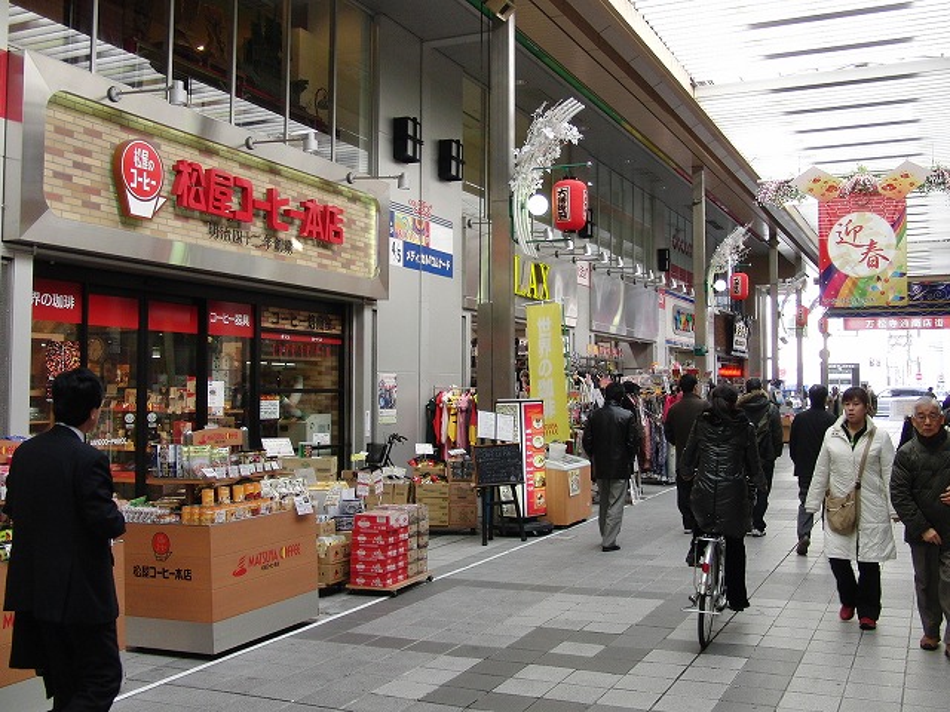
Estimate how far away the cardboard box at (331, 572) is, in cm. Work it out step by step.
Edge pixels: (317, 574), (348, 574)
True size ~ 25.5 cm
Size in pixels = 348 - 317 = 31 px
Focal length ~ 940 px
Distance = focal length * true size / size in pixels = 940 * 25.5 / 31 = 773.2 cm
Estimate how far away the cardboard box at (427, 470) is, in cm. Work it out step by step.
Edge pixels: (412, 471), (446, 471)
True size ~ 40.3 cm
Size in pixels = 446 - 412 = 34 px
Distance = focal length * true size / size in pixels = 940 * 40.3 / 34 = 1114.2 cm
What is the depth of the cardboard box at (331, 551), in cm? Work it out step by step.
Edge pixels: (316, 549), (349, 549)
True size ~ 26.8 cm
Size in pixels = 349 - 316 = 33 px
Distance = focal length * true size / size in pixels = 940 * 26.8 / 33 = 763.4 cm
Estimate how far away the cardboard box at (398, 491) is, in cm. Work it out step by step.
Edge pixels: (382, 492), (412, 492)
True size ~ 33.2 cm
Size in pixels = 412 - 382 = 30 px
Distance = focal length * true size / size in pixels = 940 * 33.2 / 30 = 1040.3 cm
